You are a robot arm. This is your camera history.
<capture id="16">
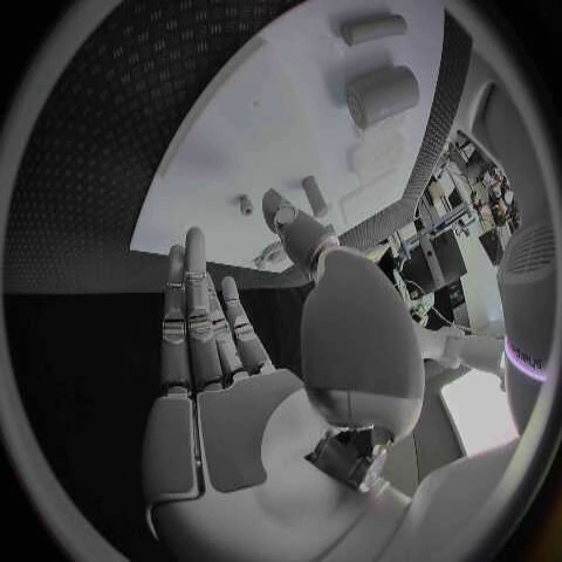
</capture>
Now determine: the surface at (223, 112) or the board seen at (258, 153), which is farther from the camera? Between the surface at (223, 112) and the board seen at (258, 153), the object deeper in the scene is the board seen at (258, 153).
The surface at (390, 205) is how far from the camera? From the lens, the surface at (390, 205) is about 0.332 m away.
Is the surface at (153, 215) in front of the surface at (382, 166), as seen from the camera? yes
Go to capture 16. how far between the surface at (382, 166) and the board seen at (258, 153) The distance separating the surface at (382, 166) and the board seen at (258, 153) is roughly 0.192 m.
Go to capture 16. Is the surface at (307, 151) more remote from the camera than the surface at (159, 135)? yes
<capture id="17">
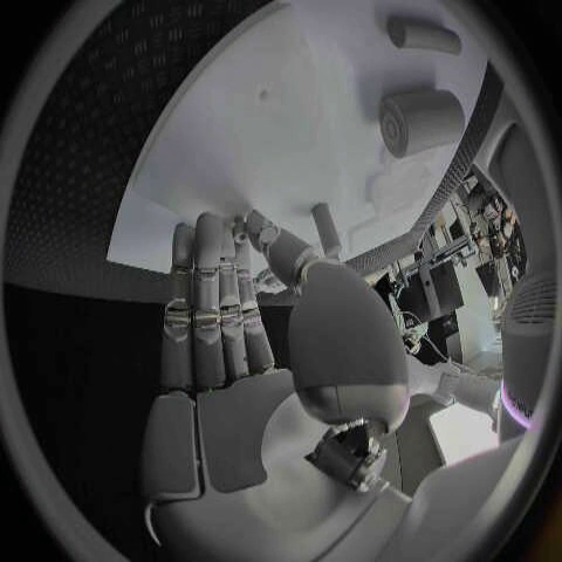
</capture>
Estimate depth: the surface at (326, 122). The surface at (326, 122) is at a depth of 0.071 m.
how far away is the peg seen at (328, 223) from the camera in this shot The distance between the lens and the peg seen at (328, 223) is 0.123 m.
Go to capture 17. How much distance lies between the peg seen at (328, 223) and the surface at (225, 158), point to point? The estimated distance from the surface at (225, 158) to the peg seen at (328, 223) is 0.088 m.
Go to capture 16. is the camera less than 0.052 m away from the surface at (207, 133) no
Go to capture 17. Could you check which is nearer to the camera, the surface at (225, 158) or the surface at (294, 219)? Checking the surface at (225, 158) against the surface at (294, 219), the one with less depth is the surface at (225, 158).
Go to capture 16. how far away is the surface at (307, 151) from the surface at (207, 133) The Euclidean distance from the surface at (207, 133) to the surface at (307, 151) measures 0.093 m.
